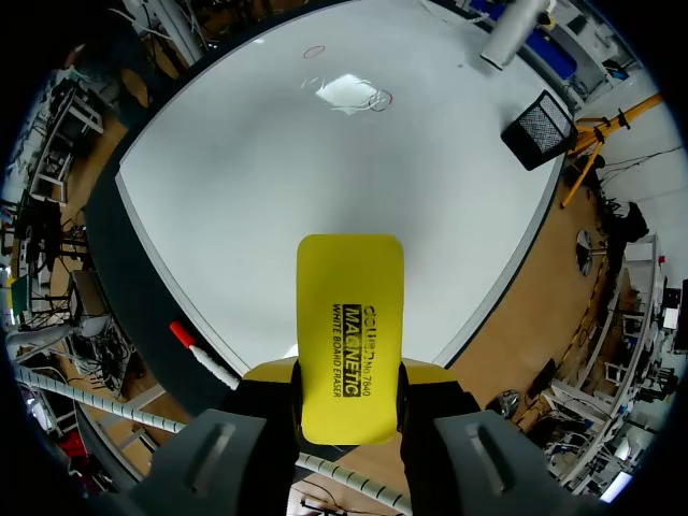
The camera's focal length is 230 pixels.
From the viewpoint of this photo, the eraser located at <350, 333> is 3.6 inches away.
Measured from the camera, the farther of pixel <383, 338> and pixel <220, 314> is pixel <220, 314>.
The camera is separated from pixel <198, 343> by 8.6 inches.
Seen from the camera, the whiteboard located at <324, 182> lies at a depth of 9.0 inches.
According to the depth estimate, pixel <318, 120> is 9.1 inches from the camera.
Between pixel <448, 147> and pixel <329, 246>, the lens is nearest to pixel <329, 246>.
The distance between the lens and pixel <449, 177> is 9.3 inches.
